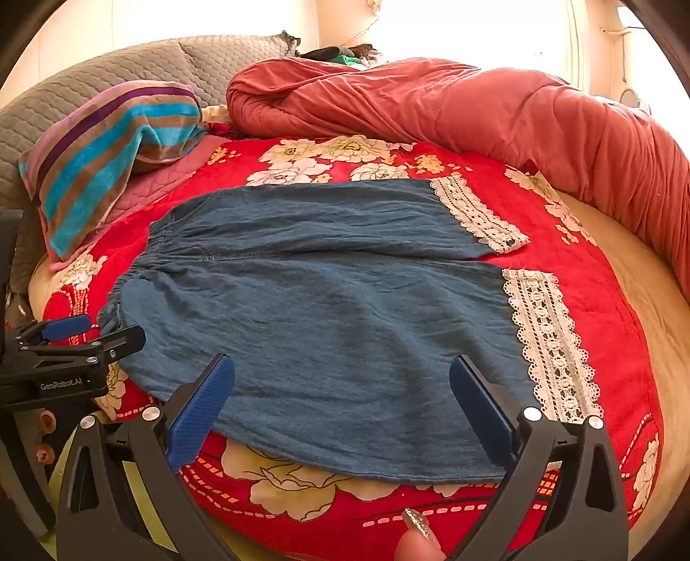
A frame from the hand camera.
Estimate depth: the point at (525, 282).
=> 22.5 centimetres.
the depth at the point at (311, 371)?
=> 17.9 centimetres.
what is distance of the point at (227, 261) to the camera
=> 27.7 centimetres.
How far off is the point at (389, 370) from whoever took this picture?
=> 17.2 centimetres.
